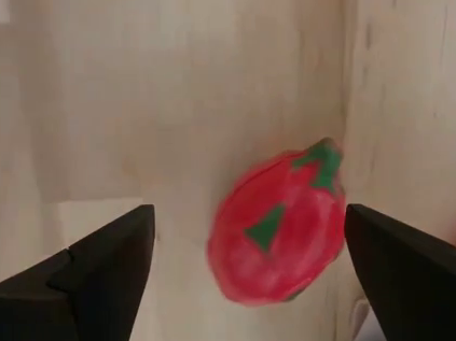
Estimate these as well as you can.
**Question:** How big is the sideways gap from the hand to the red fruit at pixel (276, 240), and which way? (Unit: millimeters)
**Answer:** right 8

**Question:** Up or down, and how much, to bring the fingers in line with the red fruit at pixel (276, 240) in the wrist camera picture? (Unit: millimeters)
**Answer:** down 16

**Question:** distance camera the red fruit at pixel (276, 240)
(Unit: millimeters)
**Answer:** 126

